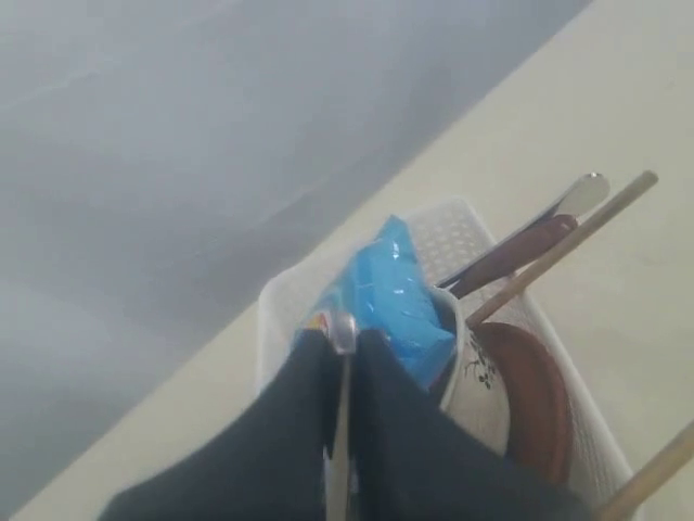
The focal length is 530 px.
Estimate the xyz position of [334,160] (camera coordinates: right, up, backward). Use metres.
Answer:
(-0.016, 0.114, -0.797)

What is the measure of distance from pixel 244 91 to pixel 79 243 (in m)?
0.281

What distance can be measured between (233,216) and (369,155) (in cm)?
22.7

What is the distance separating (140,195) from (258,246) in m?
0.182

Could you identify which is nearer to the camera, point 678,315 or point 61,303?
point 678,315

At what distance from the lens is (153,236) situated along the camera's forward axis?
708mm

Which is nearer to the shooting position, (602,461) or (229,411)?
(602,461)

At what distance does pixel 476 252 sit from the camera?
0.317m

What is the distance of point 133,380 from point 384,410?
75.3cm

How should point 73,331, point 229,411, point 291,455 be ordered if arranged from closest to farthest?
point 291,455 → point 229,411 → point 73,331

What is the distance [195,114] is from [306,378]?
64.2cm

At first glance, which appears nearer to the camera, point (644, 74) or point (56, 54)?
point (644, 74)

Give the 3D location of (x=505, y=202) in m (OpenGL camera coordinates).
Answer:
(0.135, 0.029, -0.450)

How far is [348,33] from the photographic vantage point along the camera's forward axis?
73.0cm

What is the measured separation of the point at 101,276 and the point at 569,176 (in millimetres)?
566

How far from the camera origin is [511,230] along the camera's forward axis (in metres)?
0.422

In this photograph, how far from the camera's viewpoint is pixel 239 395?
1.419 feet

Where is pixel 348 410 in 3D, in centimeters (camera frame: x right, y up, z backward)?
(0.1, -3.2, -9.9)

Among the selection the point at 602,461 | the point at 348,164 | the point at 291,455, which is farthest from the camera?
the point at 348,164

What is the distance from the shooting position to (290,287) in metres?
0.360

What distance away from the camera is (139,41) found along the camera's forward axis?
62.3cm

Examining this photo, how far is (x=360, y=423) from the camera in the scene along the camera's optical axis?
0.087 metres

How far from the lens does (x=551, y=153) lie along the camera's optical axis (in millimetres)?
469
